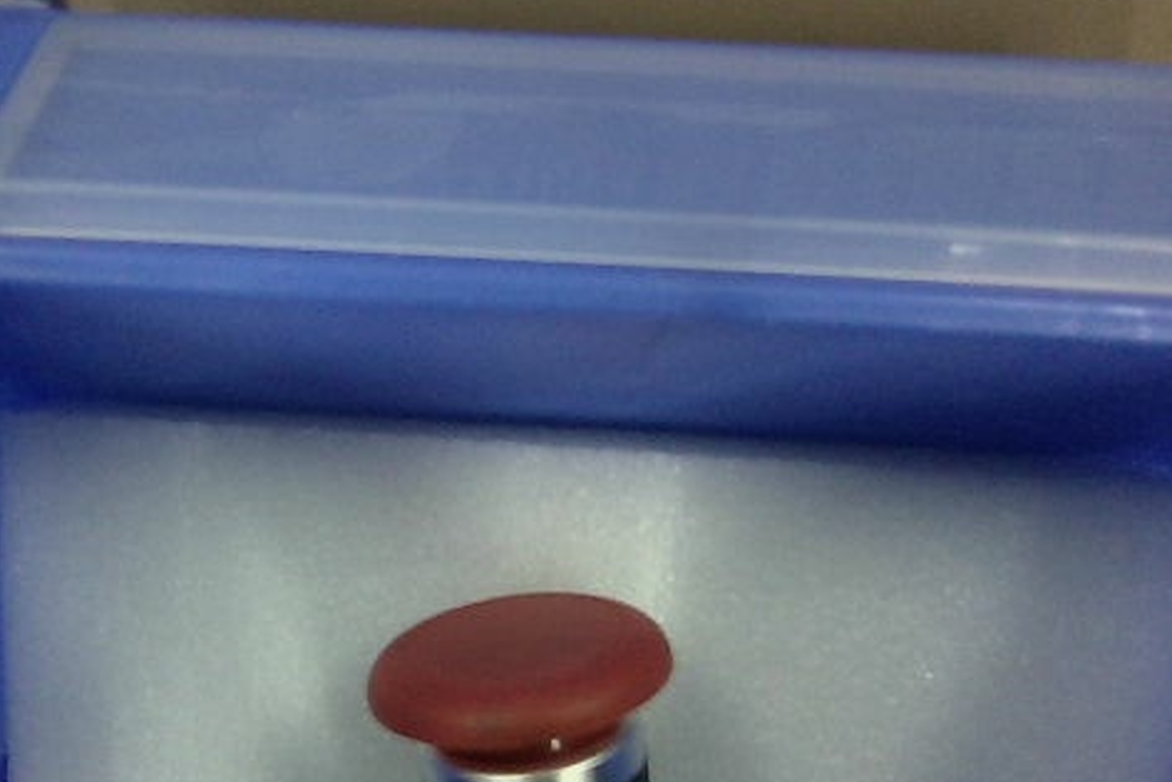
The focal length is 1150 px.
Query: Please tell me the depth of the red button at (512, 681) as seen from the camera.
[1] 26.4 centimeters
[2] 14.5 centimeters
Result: 2
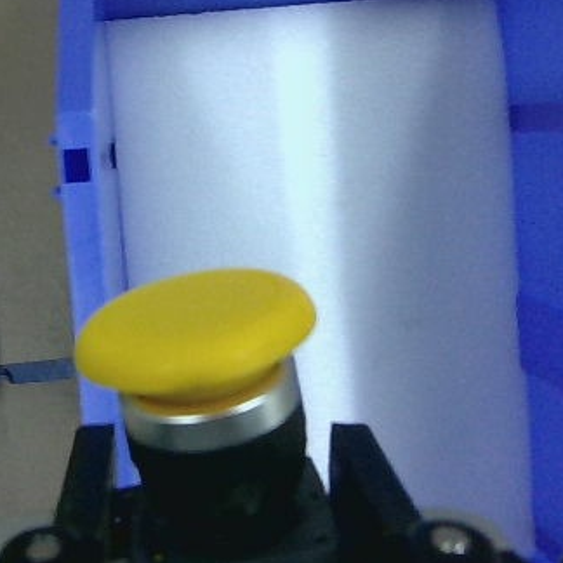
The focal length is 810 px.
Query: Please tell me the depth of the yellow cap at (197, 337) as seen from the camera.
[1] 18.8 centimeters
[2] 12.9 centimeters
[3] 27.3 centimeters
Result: 2
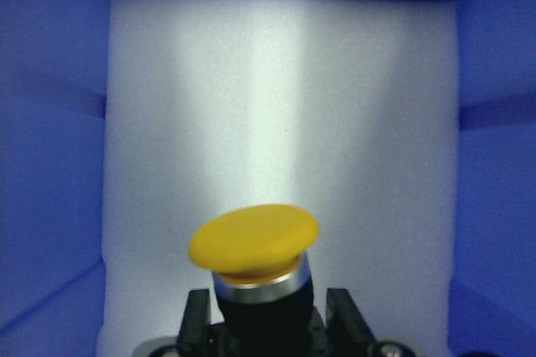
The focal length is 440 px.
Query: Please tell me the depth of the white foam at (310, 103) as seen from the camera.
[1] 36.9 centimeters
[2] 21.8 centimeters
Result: 2
